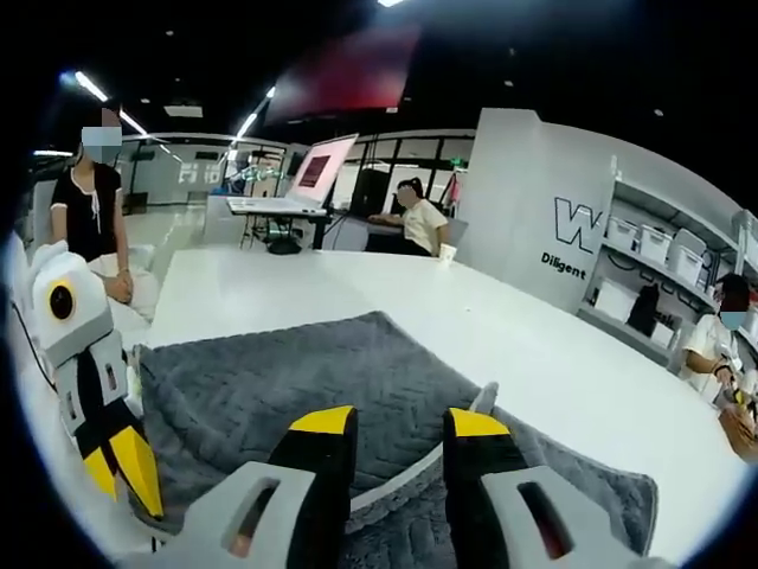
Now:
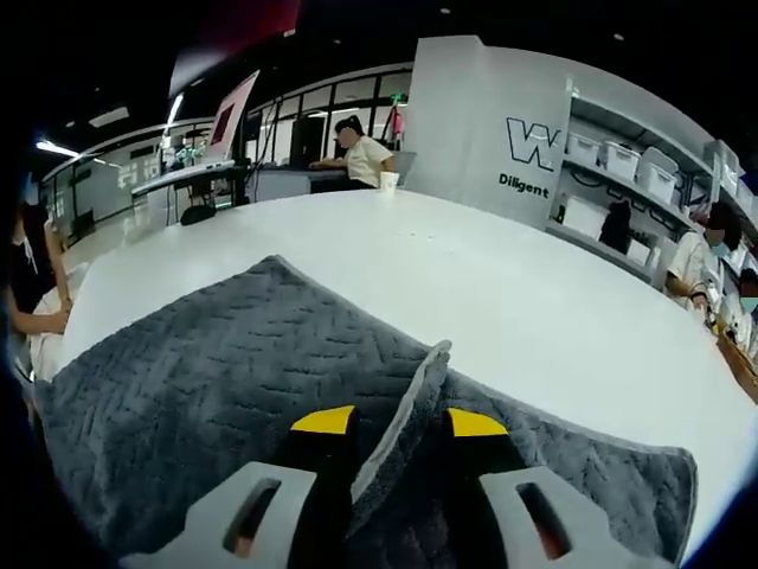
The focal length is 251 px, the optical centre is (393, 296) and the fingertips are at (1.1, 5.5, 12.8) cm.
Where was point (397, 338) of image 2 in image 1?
[460, 380]
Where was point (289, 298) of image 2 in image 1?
[394, 344]
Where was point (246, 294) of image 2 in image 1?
[358, 336]
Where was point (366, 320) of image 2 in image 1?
[441, 367]
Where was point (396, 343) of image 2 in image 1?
[461, 382]
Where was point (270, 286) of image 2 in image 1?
[378, 334]
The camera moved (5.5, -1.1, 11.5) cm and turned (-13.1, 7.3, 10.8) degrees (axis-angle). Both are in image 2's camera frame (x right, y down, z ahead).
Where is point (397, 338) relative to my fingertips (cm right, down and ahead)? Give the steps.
Match in image 1: (460, 380)
Lens distortion: too large to triangulate
Estimated depth ≈ 18.2 cm
Right of the camera = (x - centre x) × depth / focal length = (397 - 393) × 18.2 / 251 = 0.3 cm
Down from the camera = (y - centre y) × depth / focal length = (338 - 296) × 18.2 / 251 = 3.0 cm
Offset = (right, down, depth) - fingertips = (0.3, 3.0, 18.2) - (1.1, 5.5, 12.8) = (-0.8, -2.5, 5.4) cm
Between the fingers? no
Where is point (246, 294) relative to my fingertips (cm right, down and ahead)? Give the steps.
Match in image 1: (358, 336)
Lens distortion: too large to triangulate
Estimated depth ≈ 19.9 cm
Right of the camera ≈ -13.3 cm
Down from the camera ≈ -0.2 cm
Offset = (right, down, depth) - fingertips = (-13.3, -0.2, 19.9) - (1.1, 5.5, 12.8) = (-14.4, -5.7, 7.1) cm
Between the fingers? no
